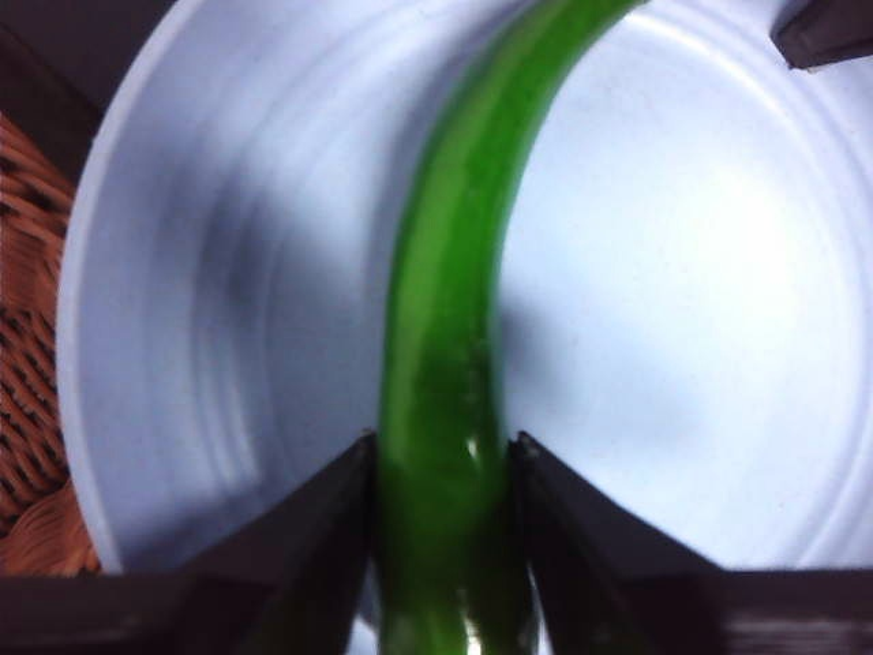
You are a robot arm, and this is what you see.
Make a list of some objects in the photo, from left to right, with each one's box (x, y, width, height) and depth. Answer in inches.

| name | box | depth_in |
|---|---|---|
| brown wicker basket | [0, 113, 100, 461] | 6.5 |
| white plate | [59, 0, 814, 570] | 7.3 |
| black plastic part | [773, 0, 100, 68] | 6.5 |

